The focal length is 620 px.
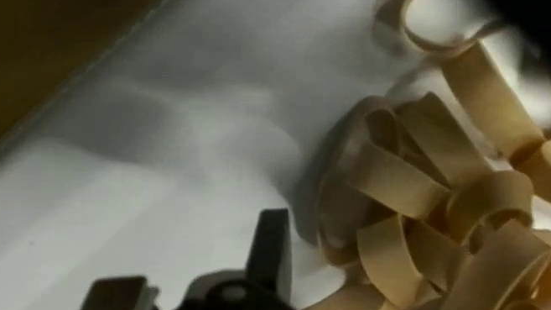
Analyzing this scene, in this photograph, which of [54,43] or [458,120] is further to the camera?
[54,43]

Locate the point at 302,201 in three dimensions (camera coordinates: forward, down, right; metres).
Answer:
(0.201, 0.015, 0.009)

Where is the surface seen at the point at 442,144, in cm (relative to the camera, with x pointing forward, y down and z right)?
(17.9, -0.3, 5.0)

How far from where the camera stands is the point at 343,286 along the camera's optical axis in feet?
0.680

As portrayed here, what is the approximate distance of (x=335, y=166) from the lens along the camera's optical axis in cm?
18.7

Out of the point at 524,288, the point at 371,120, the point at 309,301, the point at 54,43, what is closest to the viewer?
the point at 524,288

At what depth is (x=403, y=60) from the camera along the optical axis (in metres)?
0.184

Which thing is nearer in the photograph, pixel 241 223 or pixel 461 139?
pixel 461 139

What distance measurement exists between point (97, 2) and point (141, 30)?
17.2 centimetres

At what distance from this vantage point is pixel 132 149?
19.6cm

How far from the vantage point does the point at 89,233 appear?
207mm

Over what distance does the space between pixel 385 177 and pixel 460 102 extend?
1.18 inches

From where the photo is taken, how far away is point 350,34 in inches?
7.13

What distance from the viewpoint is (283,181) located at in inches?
7.83

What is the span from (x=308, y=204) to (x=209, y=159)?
0.035 metres

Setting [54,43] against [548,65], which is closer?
[548,65]

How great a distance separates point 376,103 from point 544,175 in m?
0.054

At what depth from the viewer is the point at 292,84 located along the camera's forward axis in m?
0.187

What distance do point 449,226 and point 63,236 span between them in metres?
0.123

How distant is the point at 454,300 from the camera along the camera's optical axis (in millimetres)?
166

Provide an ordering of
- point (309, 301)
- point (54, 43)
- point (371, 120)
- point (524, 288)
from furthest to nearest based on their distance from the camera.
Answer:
point (54, 43)
point (309, 301)
point (371, 120)
point (524, 288)

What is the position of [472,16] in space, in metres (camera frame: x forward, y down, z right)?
(0.178, -0.041, 0.058)

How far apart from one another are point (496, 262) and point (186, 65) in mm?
104
